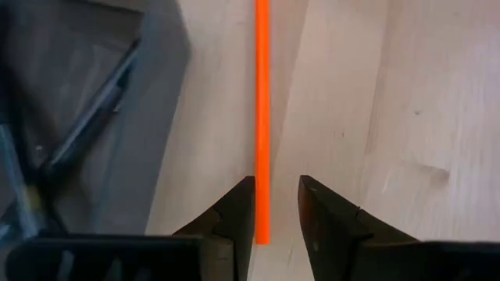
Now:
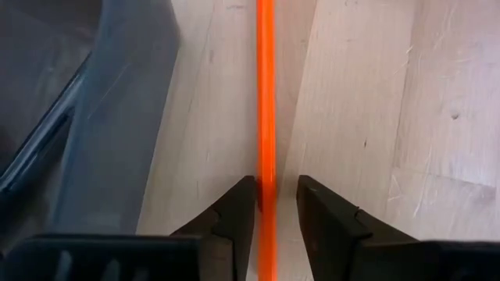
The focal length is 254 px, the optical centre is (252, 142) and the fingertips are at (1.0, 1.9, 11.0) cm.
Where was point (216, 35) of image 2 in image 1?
[222, 50]
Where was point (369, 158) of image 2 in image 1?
[345, 148]
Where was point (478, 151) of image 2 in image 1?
[436, 141]
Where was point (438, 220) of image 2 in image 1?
[402, 196]
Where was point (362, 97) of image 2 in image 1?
[340, 100]
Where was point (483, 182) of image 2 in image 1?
[439, 166]
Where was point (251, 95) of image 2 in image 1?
[250, 100]
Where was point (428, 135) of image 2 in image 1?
[395, 127]
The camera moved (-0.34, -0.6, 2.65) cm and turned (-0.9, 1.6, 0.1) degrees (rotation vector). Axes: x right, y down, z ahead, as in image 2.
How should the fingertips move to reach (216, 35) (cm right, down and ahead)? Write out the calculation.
Same point in image 1: (222, 50)
Lens distortion: small
Corrected for the turn = (222, 50) rotated by (0.9, -1.6, -0.1) degrees = (214, 45)
Parallax in y = 45 - 35 = 10 px
Pixels from centre = 45 - 142 = -97 px
Depth = (focal length * move down - pixels from centre * move ahead) / parallax = (254 * (-0.6) - (-97) * 2.65) / 10 = (-152.4 - (-257.05)) / 10 = 104.65 / 10 = 10.5 cm
Right of the camera = (x - centre x) * depth / focal length = (216 - 252) * 10.5 / 254 = -1.5 cm
Down from the camera = (y - centre y) * depth / focal length = (35 - 142) * 10.5 / 254 = -4.4 cm
Offset = (right, down, depth) - fingertips = (-1.5, -4.4, 10.5) - (1.0, 1.9, 11.0) = (-2.5, -6.3, -0.5) cm
Between the fingers? no
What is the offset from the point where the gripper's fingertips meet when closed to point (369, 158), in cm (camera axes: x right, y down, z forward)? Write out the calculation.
Same point in image 1: (345, 148)
Lens distortion: small
Corrected for the turn = (345, 148) rotated by (0.9, -1.6, -0.1) degrees = (337, 144)
Parallax in x = 337 - 369 = -32 px
Pixels from centre = 337 - 252 = 85 px
Depth = (focal length * move right - pixels from centre * move ahead) / parallax = (254 * (-0.34) - 85 * 2.65) / (-32) = (-86.36 - 225.25) / (-32) = -311.61 / (-32) = 9.7 cm
Right of the camera = (x - centre x) * depth / focal length = (369 - 252) * 9.7 / 254 = 4.5 cm
Down from the camera = (y - centre y) * depth / focal length = (158 - 142) * 9.7 / 254 = 0.6 cm
Offset = (right, down, depth) - fingertips = (4.5, 0.6, 9.7) - (1.0, 1.9, 11.0) = (3.5, -1.3, -1.3) cm
Between the fingers? maybe
